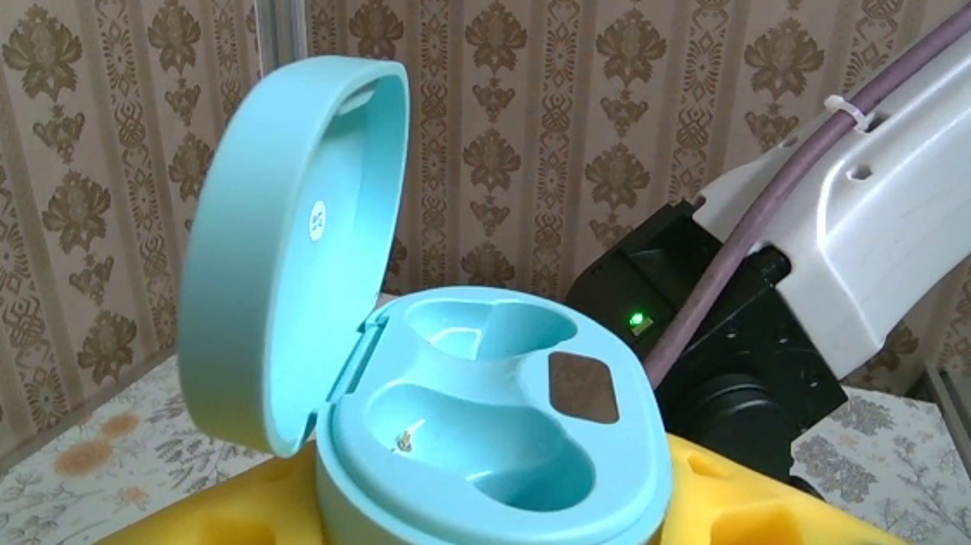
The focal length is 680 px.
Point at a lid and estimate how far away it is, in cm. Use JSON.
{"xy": [265, 220], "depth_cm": 6.5}
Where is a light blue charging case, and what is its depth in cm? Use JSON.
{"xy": [492, 516], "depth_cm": 6.3}
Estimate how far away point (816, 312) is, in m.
0.196
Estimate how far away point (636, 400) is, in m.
0.083
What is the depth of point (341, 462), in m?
0.069
